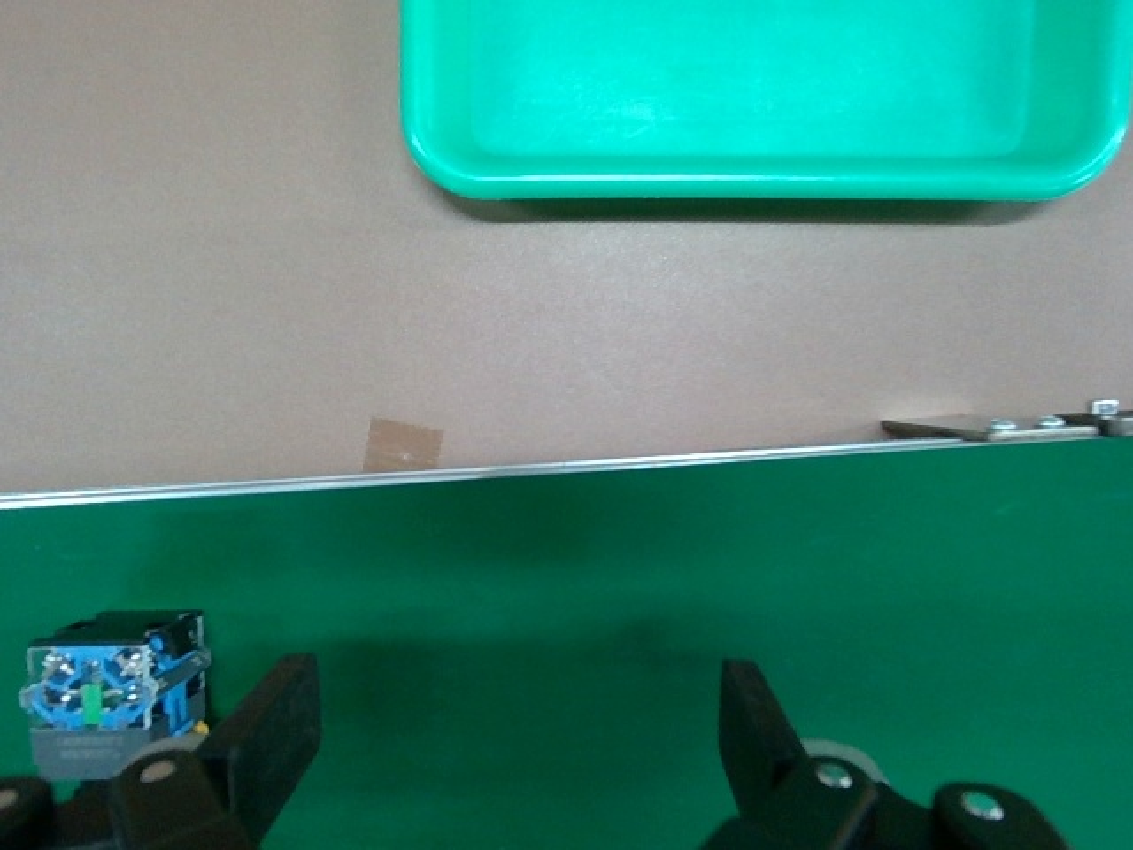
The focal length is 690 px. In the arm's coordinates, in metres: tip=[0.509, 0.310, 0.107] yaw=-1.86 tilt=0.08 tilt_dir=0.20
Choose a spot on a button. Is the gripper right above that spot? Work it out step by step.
Button: pixel (107, 691)
Spot straight below the gripper: (539, 619)
Offset right in the picture ≈ -0.118 m
Offset up in the picture ≈ -0.012 m
Picture right, in the arm's axes = (cos(yaw), sin(yaw)) = (cos(-1.86), sin(-1.86)) = (-0.285, -0.958)
Picture up, in the arm's axes = (-sin(yaw), cos(yaw)) = (0.958, -0.285)
Move = offset right × picture right + offset up × picture up = -0.118 × (-0.285, -0.958) + (-0.012) × (0.958, -0.285) = (0.022, 0.116) m
Target = tip + move = (0.509, 0.310) + (0.022, 0.116) = (0.531, 0.426) m
Length of the move = √(0.022² + 0.116²) = 0.118 m
Lined up (within 0.02 m)? 0.118 ≥ 0.02, so no
